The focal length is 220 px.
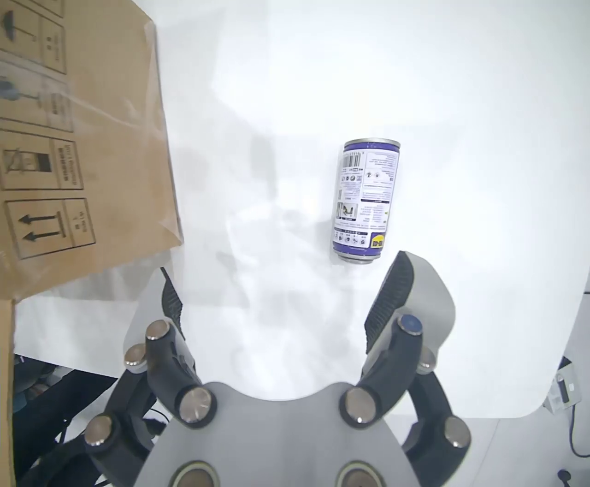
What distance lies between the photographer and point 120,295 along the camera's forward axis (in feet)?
0.983

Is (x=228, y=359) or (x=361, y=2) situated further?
(x=228, y=359)

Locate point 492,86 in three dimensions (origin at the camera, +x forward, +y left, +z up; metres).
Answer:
(0.178, -0.182, 0.138)

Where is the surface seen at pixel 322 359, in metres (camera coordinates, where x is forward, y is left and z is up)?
(0.266, -0.040, -0.142)

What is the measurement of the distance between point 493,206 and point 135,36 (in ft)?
1.220

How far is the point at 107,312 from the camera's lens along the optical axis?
310mm

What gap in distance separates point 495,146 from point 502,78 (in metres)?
0.060

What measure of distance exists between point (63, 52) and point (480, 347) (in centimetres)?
44.3

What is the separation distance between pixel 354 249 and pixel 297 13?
22.4cm

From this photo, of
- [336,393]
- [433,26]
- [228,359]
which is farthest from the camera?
[228,359]

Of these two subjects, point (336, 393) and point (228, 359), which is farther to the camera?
point (228, 359)

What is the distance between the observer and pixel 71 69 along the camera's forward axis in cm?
13.4

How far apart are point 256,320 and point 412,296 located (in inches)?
8.78

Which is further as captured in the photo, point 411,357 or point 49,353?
point 49,353

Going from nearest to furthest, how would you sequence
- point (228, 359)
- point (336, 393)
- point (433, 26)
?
point (336, 393)
point (433, 26)
point (228, 359)

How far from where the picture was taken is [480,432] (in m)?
0.883

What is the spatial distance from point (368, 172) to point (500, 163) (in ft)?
0.446

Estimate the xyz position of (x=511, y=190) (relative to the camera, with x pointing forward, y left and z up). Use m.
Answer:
(0.194, -0.209, 0.049)

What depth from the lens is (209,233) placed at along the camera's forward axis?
0.839 ft

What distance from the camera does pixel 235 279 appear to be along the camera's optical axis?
0.865 feet

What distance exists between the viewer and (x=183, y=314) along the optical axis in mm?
288

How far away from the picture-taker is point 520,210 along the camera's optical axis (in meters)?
0.196

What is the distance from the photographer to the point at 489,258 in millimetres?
210
